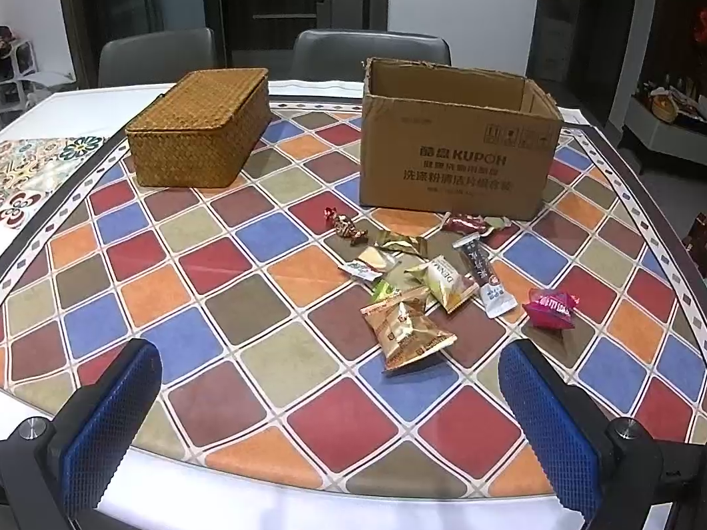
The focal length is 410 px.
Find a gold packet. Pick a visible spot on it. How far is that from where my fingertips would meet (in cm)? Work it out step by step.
Where the fingertips would meet: pixel (329, 332), depth ≈ 13.1 cm
Gold packet: pixel (451, 288), depth ≈ 37.6 cm
Forward = object depth - fingertip depth = 37.6 - 13.1 = 24.5 cm
Right of the fingertips ≈ 11.6 cm
Down from the fingertips ≈ 2.5 cm
Total distance = sqrt(forward^2 + right^2 + down^2) = sqrt(24.5^2 + 11.6^2 + 2.5^2) = 27.2 cm
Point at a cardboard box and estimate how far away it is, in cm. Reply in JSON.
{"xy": [451, 138], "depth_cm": 43.0}
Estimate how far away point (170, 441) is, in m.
0.278
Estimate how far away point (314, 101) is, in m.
0.794
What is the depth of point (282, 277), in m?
0.423
